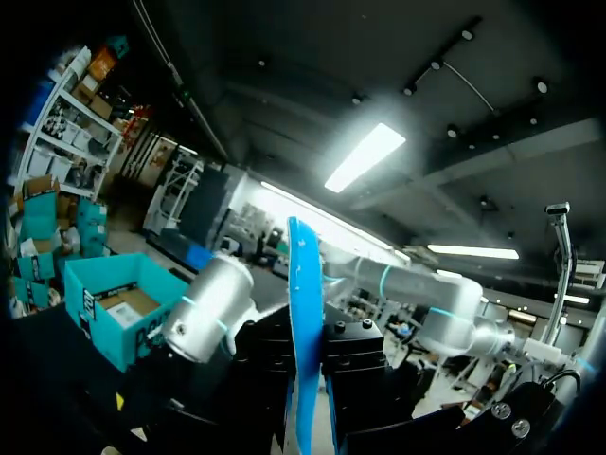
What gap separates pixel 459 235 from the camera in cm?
341.0

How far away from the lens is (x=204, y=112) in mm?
2858

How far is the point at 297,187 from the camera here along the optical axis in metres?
4.66

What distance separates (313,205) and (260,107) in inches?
101.02

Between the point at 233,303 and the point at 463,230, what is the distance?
4331 millimetres

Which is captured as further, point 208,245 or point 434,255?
point 434,255

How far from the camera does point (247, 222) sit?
454.3cm

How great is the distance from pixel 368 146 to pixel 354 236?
3269 mm

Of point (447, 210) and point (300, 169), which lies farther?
point (300, 169)

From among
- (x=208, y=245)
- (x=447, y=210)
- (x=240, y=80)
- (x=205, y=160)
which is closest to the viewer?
(x=208, y=245)

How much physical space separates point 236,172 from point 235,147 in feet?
2.37

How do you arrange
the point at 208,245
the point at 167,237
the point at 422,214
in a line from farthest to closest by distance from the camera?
the point at 422,214 → the point at 208,245 → the point at 167,237

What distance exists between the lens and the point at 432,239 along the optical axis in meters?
4.37

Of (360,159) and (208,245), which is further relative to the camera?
(360,159)

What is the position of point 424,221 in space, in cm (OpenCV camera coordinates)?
(252.0, -25.9, 383.5)

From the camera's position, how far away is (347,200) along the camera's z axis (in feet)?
15.12

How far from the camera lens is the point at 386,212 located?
4.46m

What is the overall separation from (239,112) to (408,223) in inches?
174.04

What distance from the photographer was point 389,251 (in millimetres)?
4994

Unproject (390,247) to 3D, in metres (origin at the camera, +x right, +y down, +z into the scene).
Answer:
(2.163, 0.386, 4.982)

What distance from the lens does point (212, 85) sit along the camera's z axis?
231.0cm

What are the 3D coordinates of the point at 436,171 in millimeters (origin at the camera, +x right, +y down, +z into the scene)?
(1625, -793, 2096)

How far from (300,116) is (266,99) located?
63.5 cm
